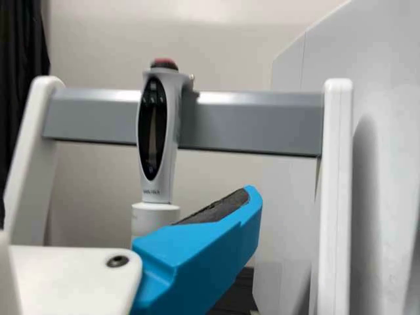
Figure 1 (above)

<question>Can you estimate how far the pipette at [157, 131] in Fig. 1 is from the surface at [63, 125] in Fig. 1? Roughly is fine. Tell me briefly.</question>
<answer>Close to 0.11 m.</answer>
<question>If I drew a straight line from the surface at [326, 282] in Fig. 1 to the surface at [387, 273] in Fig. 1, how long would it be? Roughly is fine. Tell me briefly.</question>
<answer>Approximately 0.05 m.</answer>
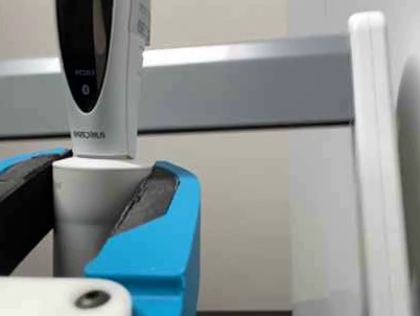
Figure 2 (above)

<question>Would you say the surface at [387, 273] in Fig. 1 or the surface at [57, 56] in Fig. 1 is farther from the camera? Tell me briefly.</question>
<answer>The surface at [57, 56] in Fig. 1, by depth.</answer>
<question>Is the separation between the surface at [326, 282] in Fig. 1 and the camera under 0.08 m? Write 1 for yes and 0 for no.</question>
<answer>0</answer>
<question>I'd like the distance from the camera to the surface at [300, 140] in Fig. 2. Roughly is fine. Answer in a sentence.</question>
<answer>That's 0.50 m.</answer>
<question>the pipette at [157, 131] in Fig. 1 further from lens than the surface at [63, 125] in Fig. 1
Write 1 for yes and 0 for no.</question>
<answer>0</answer>
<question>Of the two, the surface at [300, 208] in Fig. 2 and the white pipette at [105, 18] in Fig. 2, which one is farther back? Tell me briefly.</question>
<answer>The surface at [300, 208] in Fig. 2, by depth.</answer>
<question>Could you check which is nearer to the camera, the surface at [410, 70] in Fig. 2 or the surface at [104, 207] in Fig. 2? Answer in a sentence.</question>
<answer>The surface at [104, 207] in Fig. 2 is closest.</answer>
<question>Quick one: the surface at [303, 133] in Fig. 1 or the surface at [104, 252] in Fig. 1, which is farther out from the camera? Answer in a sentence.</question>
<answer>The more distant is the surface at [303, 133] in Fig. 1.</answer>
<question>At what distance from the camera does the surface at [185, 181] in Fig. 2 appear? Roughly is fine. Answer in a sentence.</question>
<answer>I'd estimate 0.12 m.</answer>
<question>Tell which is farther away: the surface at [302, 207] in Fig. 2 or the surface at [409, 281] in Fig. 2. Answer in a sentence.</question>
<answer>The surface at [302, 207] in Fig. 2 is the farther one.</answer>
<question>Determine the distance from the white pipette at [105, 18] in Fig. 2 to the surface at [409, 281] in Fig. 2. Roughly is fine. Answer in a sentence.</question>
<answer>They're about 0.19 m apart.</answer>
